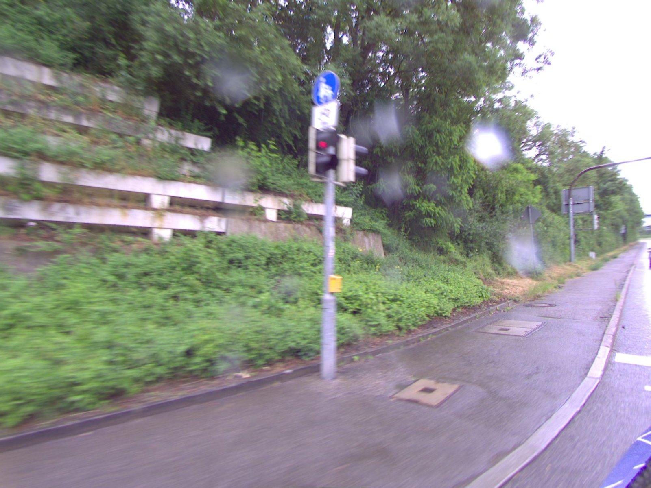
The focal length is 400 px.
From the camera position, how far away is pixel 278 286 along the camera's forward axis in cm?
693

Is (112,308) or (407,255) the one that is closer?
(112,308)

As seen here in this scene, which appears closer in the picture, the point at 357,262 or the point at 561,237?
the point at 357,262

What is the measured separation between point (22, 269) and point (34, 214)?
0.82 m

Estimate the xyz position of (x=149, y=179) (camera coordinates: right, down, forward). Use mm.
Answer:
(-3065, -1090, 7065)

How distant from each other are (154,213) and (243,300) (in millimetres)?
2402

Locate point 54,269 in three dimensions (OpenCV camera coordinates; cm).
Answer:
(-363, 33, 544)

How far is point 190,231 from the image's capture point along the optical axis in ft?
24.6

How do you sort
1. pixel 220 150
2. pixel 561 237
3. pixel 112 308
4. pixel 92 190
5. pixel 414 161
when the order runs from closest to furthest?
pixel 112 308 < pixel 92 190 < pixel 220 150 < pixel 414 161 < pixel 561 237

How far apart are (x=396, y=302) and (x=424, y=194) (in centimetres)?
645

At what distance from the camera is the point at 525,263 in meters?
16.3

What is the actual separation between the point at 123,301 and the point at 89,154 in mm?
2675

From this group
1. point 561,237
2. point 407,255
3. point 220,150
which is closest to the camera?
point 220,150

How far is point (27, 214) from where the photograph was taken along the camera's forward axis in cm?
582

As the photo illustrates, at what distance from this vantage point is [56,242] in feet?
19.0

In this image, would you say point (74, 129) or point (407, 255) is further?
point (407, 255)

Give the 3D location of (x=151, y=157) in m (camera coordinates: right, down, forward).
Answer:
(-3.15, -1.50, 7.30)

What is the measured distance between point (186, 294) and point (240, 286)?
2.87ft

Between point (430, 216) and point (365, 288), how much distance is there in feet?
17.9

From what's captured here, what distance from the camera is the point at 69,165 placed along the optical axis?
6.25 meters

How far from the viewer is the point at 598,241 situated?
3640cm

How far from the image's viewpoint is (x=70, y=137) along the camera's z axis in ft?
21.3

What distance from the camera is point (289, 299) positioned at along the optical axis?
22.2ft
